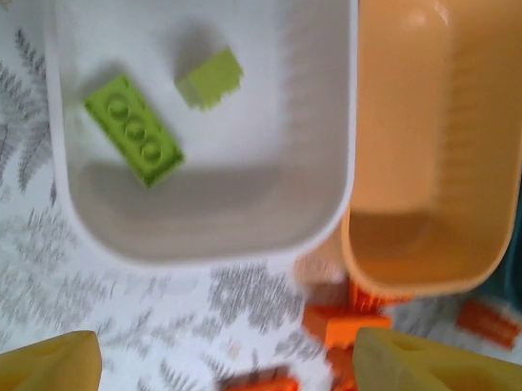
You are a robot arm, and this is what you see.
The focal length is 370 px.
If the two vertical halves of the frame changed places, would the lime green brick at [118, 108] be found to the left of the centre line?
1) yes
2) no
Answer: 2)
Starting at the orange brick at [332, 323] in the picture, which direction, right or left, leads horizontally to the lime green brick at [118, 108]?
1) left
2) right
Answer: 1)
